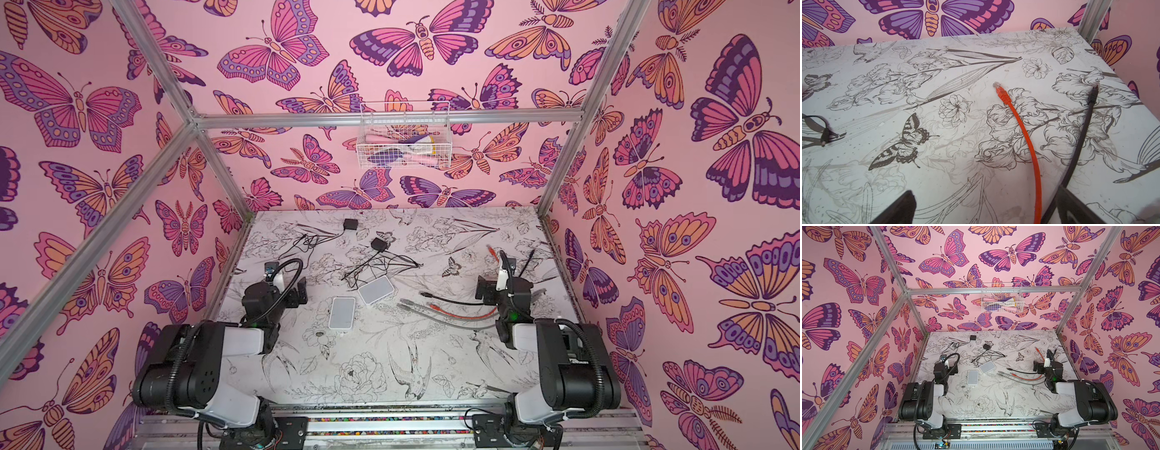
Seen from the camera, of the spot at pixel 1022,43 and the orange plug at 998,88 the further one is the spot at pixel 1022,43.
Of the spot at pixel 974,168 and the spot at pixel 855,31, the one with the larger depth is the spot at pixel 855,31.
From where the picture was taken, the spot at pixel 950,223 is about 14.7 centimeters away.
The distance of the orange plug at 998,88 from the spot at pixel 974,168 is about 13.1 centimeters.
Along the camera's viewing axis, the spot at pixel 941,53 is 34.7 centimeters out.
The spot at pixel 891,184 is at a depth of 17.5 centimeters.
